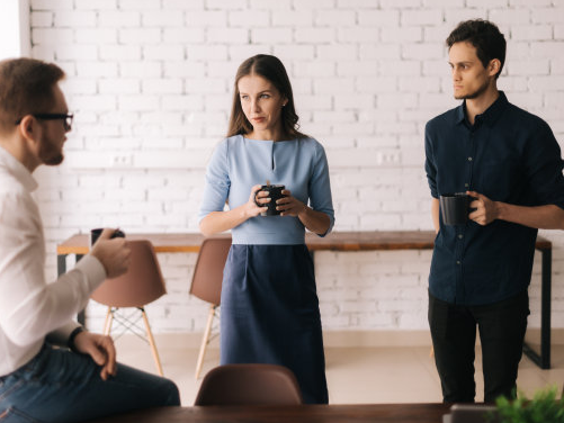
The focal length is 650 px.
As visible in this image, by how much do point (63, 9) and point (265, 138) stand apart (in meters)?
2.48

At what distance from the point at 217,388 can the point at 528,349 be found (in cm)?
309

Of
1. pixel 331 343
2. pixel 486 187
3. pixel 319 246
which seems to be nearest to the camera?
pixel 486 187

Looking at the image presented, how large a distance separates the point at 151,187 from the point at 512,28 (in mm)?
2547

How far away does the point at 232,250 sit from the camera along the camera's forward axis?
7.57 feet

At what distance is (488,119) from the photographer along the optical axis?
2231 millimetres

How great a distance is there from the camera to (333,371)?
391 centimetres

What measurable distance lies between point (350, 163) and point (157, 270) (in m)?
1.45

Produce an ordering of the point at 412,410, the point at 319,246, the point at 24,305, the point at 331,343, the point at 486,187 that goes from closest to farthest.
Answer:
the point at 24,305 < the point at 412,410 < the point at 486,187 < the point at 319,246 < the point at 331,343

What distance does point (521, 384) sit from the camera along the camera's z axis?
12.2 feet

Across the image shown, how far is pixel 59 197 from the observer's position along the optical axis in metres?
4.28

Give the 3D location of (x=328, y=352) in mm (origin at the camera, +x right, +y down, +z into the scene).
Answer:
(303, 929, 4282)

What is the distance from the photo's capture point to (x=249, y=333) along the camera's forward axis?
88.0 inches

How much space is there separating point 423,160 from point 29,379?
3291 mm

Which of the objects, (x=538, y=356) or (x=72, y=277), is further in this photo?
(x=538, y=356)

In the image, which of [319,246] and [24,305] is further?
[319,246]

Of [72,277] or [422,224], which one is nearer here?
[72,277]

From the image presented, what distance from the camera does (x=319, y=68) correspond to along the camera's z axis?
13.8 ft

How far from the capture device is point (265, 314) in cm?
223

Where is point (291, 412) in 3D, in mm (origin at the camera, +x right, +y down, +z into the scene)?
(21, 458, 1484)

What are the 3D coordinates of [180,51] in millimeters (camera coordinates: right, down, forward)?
(-650, -1029, 4186)

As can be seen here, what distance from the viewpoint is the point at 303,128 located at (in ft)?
14.0

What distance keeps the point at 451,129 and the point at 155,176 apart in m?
2.45
